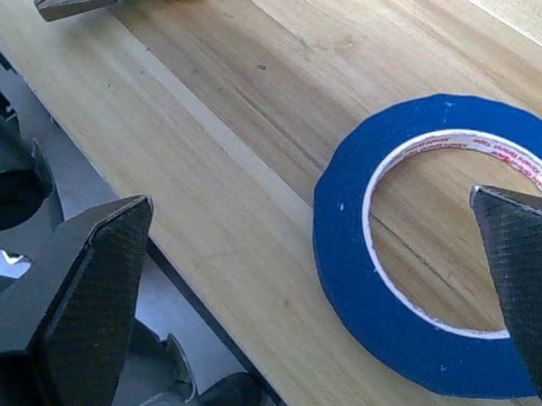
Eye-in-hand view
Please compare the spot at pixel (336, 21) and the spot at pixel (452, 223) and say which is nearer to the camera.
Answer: The spot at pixel (452, 223).
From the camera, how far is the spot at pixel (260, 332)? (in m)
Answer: 0.168m.
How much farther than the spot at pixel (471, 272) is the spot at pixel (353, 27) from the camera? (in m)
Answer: 0.054m.
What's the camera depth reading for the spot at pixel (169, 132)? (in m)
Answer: 0.205m.
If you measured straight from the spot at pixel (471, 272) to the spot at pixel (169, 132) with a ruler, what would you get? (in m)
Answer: 0.134m.
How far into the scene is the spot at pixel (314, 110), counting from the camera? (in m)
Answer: 0.207m.
